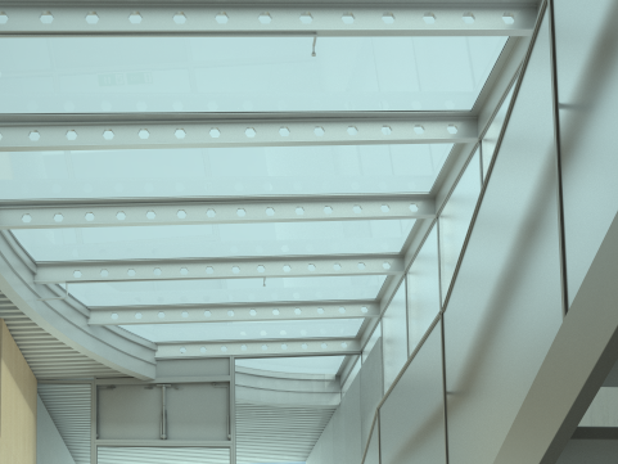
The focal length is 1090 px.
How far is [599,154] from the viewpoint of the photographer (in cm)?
289

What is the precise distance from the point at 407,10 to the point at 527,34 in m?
0.91

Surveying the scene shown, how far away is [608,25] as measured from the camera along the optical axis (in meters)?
2.92

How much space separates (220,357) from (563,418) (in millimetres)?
13687

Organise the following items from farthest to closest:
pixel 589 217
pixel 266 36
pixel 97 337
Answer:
1. pixel 97 337
2. pixel 266 36
3. pixel 589 217

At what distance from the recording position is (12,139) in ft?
32.4

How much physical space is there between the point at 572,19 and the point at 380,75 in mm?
6519

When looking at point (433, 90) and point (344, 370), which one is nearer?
point (433, 90)

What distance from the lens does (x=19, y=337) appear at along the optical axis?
13971 millimetres

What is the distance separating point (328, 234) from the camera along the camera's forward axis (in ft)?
42.1

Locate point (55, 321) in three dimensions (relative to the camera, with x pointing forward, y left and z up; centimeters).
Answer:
(1357, 305, -107)

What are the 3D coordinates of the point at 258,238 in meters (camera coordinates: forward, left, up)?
(12.78, 0.56, -0.09)

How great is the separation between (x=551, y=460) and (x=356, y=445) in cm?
1325

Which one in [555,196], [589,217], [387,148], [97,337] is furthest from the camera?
[97,337]

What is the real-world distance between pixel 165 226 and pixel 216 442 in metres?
4.66

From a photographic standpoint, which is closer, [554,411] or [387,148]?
[554,411]

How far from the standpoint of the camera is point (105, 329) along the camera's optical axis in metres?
15.1

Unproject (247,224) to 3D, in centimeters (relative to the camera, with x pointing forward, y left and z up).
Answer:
(1239, 66, 6)

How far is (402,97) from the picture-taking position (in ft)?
33.0

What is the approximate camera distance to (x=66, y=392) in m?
15.9

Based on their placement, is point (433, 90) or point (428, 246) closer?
point (433, 90)

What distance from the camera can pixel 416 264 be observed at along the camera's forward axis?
42.3 feet

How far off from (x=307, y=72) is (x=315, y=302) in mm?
5865
